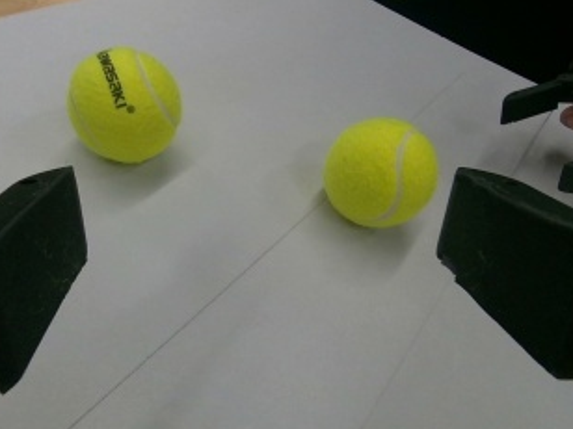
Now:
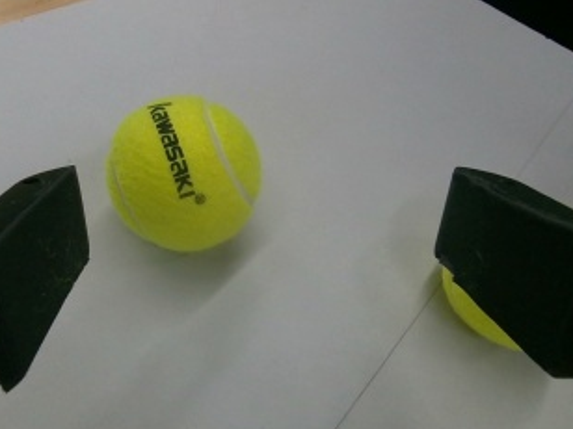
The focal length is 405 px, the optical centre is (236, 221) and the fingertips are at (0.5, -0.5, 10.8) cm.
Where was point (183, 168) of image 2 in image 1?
[118, 87]
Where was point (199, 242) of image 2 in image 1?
[135, 150]
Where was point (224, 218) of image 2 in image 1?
[149, 126]
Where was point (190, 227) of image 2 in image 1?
[125, 131]
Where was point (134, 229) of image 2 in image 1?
[87, 140]
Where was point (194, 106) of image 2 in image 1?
[128, 51]
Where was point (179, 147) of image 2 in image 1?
[115, 73]
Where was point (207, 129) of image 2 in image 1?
[136, 64]
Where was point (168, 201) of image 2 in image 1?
[108, 111]
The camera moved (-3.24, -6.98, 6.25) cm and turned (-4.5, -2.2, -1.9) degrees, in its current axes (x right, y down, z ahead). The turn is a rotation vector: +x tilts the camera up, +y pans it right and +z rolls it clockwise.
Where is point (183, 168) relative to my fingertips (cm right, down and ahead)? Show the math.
Match in image 1: (118, 87)
Lens distortion: small
With the camera's turn undone = (118, 87) rotated by (4.5, 2.2, 1.9) degrees = (137, 49)
Disparity in y = 49 - 168 = -119 px
Pixels from centre = 49 - 221 = -172 px
Depth = (focal length * move down - pixels from centre * move ahead) / disparity = (405 * (-6.98) - (-172) * 6.25) / (-119) = (-2826.9 - (-1075)) / (-119) = -1751.9 / (-119) = 14.7 cm
Right of the camera = (x - centre x) * depth / focal length = (183 - 236) * 14.7 / 405 = -1.9 cm
Down from the camera = (y - centre y) * depth / focal length = (168 - 221) * 14.7 / 405 = -1.9 cm
Offset = (right, down, depth) - fingertips = (-1.9, -1.9, 14.7) - (0.5, -0.5, 10.8) = (-2.4, -1.4, 3.9) cm
Would the fingertips close on that exact spot? no
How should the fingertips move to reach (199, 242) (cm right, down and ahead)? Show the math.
Match in image 1: (135, 150)
Lens distortion: small
With the camera's turn undone = (135, 150) rotated by (4.5, 2.2, 1.9) degrees = (153, 114)
Disparity in y = 114 - 242 = -128 px
Pixels from centre = 114 - 221 = -107 px
Depth = (focal length * move down - pixels from centre * move ahead) / disparity = (405 * (-6.98) - (-107) * 6.25) / (-128) = (-2826.9 - (-668.75)) / (-128) = -2158.15 / (-128) = 16.9 cm
Right of the camera = (x - centre x) * depth / focal length = (199 - 236) * 16.9 / 405 = -1.5 cm
Down from the camera = (y - centre y) * depth / focal length = (242 - 221) * 16.9 / 405 = 0.9 cm
Offset = (right, down, depth) - fingertips = (-1.5, 0.9, 16.9) - (0.5, -0.5, 10.8) = (-2.0, 1.4, 6.1) cm
Would the fingertips close on that exact spot? no
